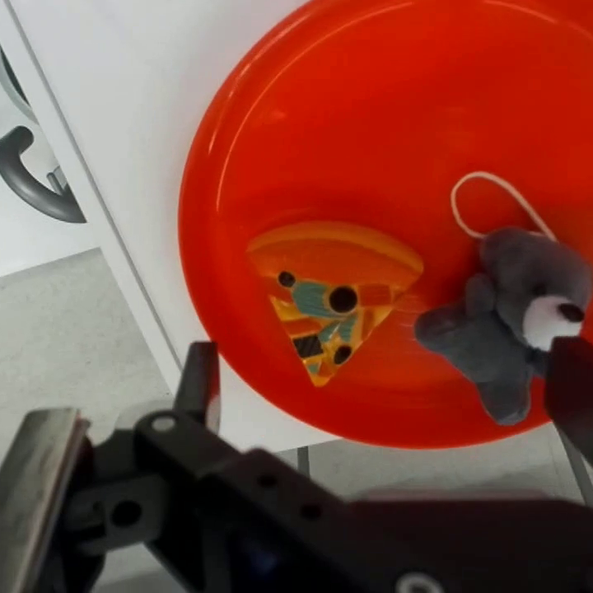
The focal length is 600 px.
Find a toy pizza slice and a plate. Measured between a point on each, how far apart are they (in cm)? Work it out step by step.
Toy pizza slice: at (338, 270), depth ≈ 22.1 cm
Plate: at (389, 95), depth ≈ 21.0 cm
Difference in the image plane ≈ 6.3 cm
Depth difference = 22.1 − 21.0 = 1.1 cm
Total distance = √(difference in the image plane² + depth difference²) = √(6.3² + 1.1²) = 6.4 cm
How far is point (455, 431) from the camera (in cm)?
24.9
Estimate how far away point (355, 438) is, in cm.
25.1
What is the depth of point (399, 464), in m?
1.327
